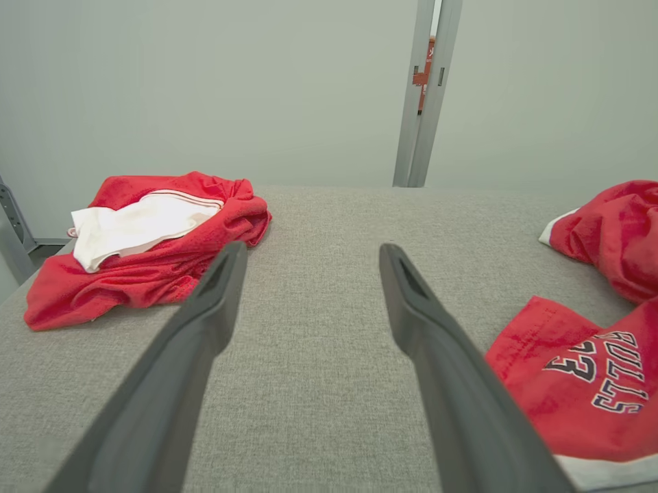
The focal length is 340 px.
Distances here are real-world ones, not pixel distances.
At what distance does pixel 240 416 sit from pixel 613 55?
908 millimetres

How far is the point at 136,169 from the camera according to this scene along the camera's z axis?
0.741 meters

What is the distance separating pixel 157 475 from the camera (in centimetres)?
5.3

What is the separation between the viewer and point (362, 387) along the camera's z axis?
0.216 m

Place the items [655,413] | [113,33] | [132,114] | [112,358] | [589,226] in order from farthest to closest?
[132,114] > [113,33] > [589,226] > [112,358] > [655,413]

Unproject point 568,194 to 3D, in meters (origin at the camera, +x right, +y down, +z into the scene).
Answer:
(0.566, -0.125, 0.823)

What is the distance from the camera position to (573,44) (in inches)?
25.60

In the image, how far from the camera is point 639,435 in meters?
0.175

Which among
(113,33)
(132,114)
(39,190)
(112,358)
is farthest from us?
(39,190)

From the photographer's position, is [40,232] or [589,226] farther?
[40,232]

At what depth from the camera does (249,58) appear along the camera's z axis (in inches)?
25.02

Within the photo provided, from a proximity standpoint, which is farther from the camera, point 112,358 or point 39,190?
point 39,190

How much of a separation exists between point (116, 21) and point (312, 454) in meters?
0.784

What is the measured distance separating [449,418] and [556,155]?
892mm

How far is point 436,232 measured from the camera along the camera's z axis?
36.7 cm

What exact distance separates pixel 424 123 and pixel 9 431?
77.2 centimetres

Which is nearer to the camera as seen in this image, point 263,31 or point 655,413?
point 655,413

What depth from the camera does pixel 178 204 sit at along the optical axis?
315 mm

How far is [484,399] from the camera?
64mm

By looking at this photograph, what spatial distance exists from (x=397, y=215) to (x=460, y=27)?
47.4 cm

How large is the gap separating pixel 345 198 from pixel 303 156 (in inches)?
13.83

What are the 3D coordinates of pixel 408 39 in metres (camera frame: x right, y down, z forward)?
(0.153, -0.398, 0.635)

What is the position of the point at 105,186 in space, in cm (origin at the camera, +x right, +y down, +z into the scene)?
(-23.9, -6.4, 33.5)
